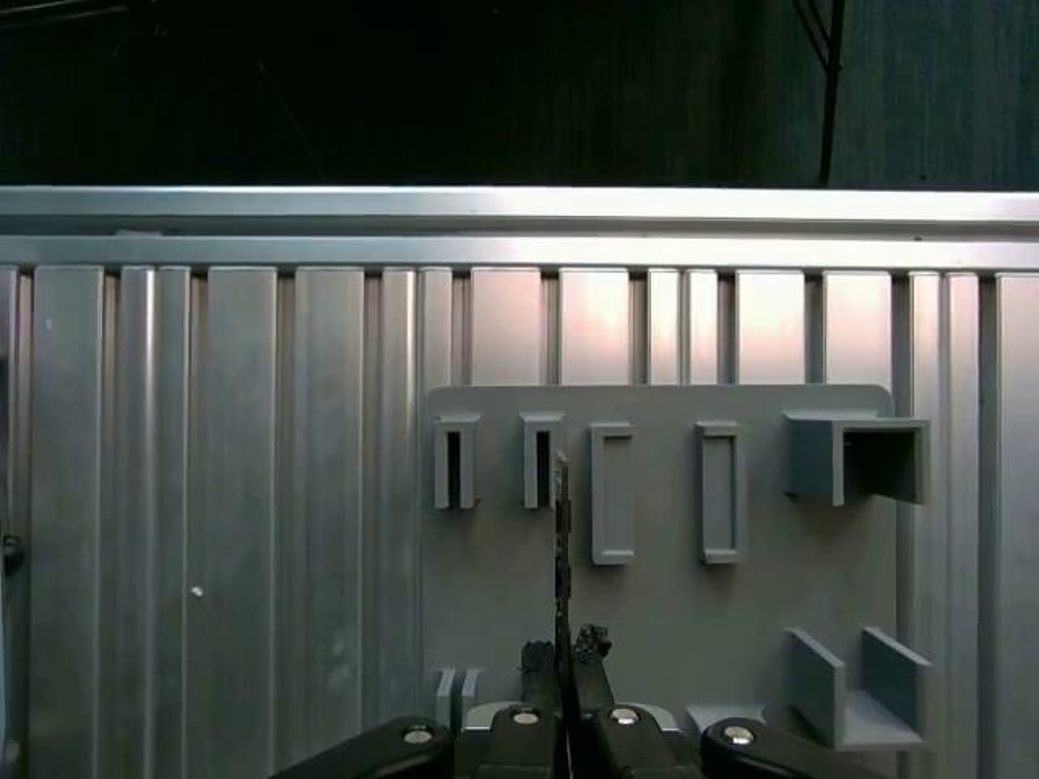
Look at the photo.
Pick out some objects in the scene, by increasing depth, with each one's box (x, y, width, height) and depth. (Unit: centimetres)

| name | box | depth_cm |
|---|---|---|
| gray rectangular holder | [786, 412, 144, 94] | 24.4 |
| gray rectangular holder | [787, 628, 143, 123] | 25.9 |
| gray plastic bracket | [433, 414, 48, 96] | 26.7 |
| gray plastic bracket | [521, 414, 44, 96] | 26.7 |
| gray plastic bracket | [591, 422, 45, 143] | 27.2 |
| gray plastic bracket | [696, 422, 51, 143] | 27.3 |
| gray rectangular holder | [433, 669, 49, 63] | 27.5 |
| gray plastic board | [420, 385, 476, 329] | 28.0 |

